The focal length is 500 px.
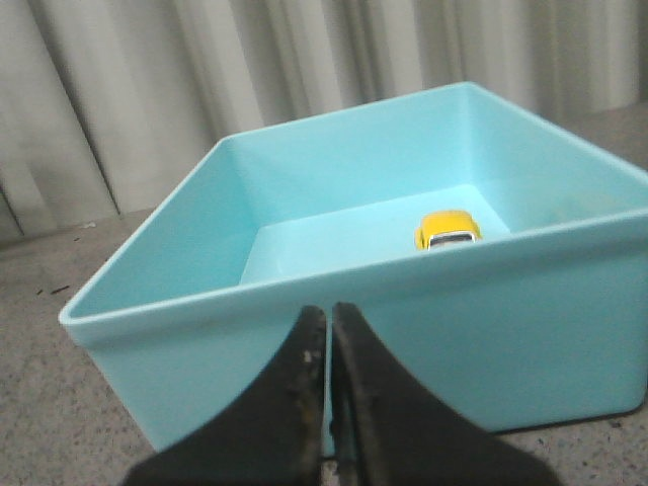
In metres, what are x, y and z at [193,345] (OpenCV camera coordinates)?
(-0.053, 0.049, 0.202)

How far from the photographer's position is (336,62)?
0.625m

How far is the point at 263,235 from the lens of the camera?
49.8 centimetres

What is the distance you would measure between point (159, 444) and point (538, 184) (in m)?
0.256

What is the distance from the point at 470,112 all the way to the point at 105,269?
0.341m

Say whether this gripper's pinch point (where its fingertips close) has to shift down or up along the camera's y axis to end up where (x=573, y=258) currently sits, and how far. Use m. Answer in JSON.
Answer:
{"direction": "up", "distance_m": 0.020}

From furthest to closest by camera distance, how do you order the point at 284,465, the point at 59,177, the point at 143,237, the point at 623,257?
the point at 59,177, the point at 143,237, the point at 623,257, the point at 284,465

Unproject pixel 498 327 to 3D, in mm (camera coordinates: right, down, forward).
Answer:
(68, 41, 195)

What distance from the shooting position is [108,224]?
2.226ft

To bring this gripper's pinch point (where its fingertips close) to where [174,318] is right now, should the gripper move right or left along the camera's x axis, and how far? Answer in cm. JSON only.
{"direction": "left", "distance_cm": 5.8}

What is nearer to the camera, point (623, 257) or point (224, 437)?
point (224, 437)

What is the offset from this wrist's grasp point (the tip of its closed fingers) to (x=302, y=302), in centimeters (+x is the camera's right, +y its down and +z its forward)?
(-0.8, -0.3, 7.5)

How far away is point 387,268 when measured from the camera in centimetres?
18.3

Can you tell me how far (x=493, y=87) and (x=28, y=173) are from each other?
63.4 centimetres

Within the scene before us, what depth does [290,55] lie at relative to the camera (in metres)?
0.655

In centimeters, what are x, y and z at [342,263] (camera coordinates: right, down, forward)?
(1.5, 3.3, 40.4)

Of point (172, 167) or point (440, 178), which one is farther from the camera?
point (172, 167)

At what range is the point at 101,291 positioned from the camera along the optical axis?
0.232 m

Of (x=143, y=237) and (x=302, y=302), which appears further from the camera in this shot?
(x=143, y=237)

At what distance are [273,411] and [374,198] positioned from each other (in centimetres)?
43.9

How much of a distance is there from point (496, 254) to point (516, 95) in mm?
529

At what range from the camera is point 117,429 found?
11.74 inches

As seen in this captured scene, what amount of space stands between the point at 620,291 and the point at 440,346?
0.069 meters

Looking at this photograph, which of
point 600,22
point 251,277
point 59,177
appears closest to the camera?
point 251,277

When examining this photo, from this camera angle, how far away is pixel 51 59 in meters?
0.636

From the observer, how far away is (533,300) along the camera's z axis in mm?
189

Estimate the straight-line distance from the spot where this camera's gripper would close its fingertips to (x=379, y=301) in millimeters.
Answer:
77
